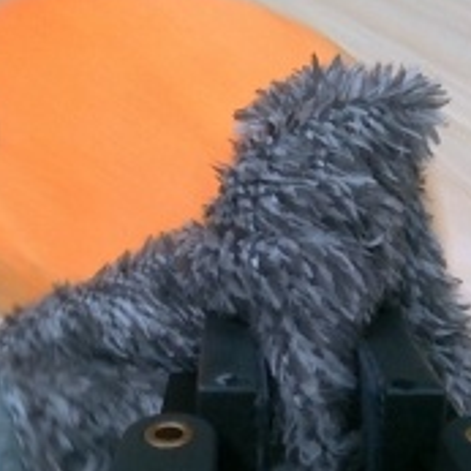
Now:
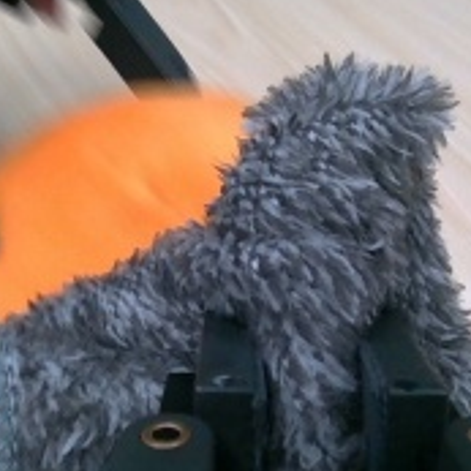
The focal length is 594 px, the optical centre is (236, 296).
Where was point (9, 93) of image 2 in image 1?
out of view
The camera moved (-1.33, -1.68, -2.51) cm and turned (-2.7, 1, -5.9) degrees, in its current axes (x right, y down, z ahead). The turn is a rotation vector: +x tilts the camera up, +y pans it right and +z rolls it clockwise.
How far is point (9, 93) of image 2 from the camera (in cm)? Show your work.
In image 1: out of view, so can't triangulate
Depth ~ 31.2 cm
